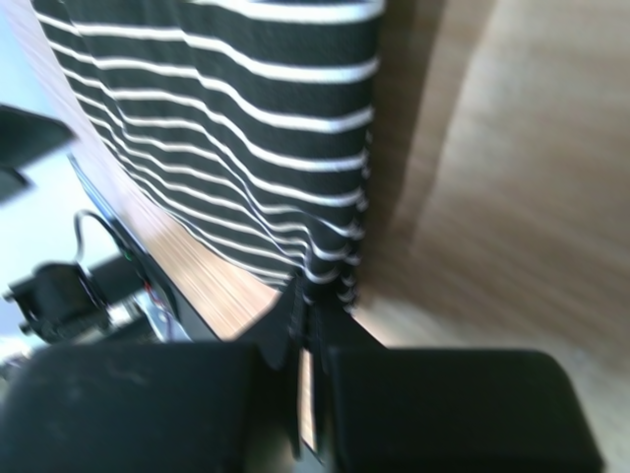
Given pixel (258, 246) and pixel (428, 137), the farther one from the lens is pixel (258, 246).
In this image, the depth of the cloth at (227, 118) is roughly 12 centimetres.
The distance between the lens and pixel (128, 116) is 17 centimetres.
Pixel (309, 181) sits 10 centimetres from the camera.
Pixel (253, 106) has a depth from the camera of 10 centimetres.
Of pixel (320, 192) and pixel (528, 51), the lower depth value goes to pixel (528, 51).
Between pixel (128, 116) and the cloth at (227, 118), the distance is 8 centimetres.
